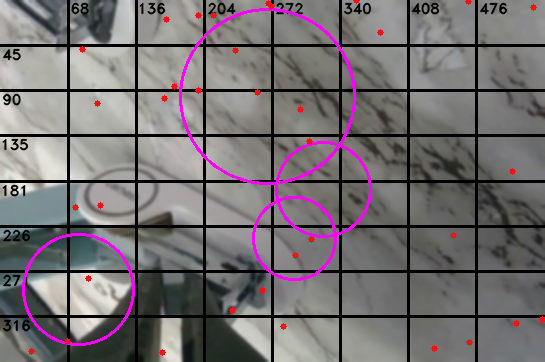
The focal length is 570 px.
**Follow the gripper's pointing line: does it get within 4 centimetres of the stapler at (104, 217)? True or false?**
True

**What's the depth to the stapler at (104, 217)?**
15.4 centimetres

